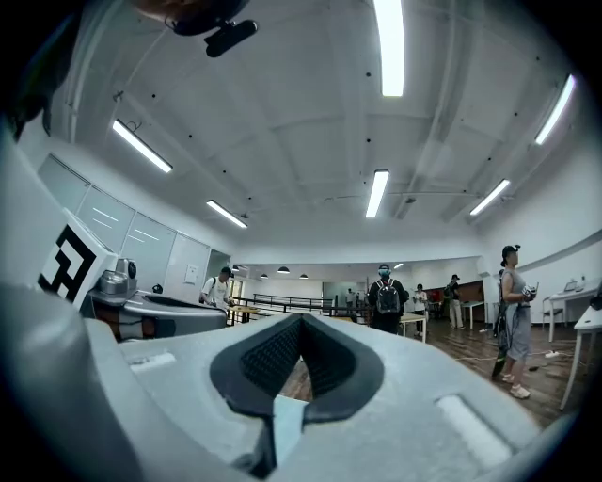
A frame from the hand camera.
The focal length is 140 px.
[request] In this picture, how far from the camera is pixel (245, 203)?
A. 3.71 meters
B. 7.99 meters
C. 17.19 meters
[reply] A
[request] What's the camera depth reading for pixel (200, 285)?
A. 3.25 meters
B. 5.28 meters
C. 8.56 meters
[reply] A
[request] Please tell me the depth of pixel (173, 278) as seen from the camera.
A. 2.54 meters
B. 1.03 meters
C. 4.01 meters
D. 1.61 meters
[reply] A
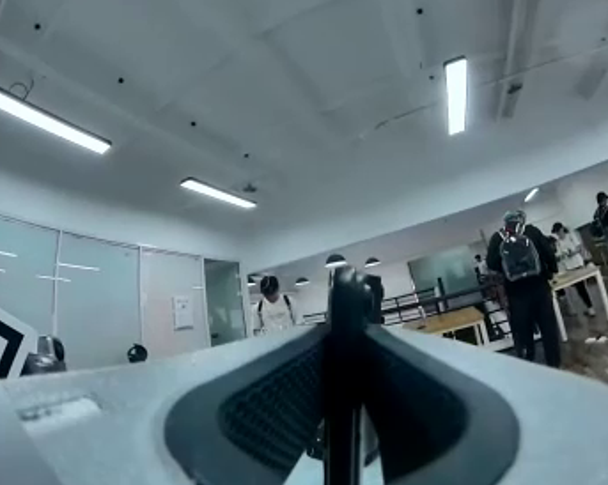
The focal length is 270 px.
[request] In this picture, how far from the camera is pixel (454, 202)?
A. 3.55 meters
B. 1.00 meters
C. 0.53 meters
D. 1.89 meters
[reply] A
[request] What's the camera depth reading for pixel (514, 315)?
A. 1.35 meters
B. 2.03 meters
[reply] B
[request] Please tell me the depth of pixel (275, 126) as seen from the camera.
A. 1.01 meters
B. 2.28 meters
C. 3.44 meters
D. 1.52 meters
[reply] C
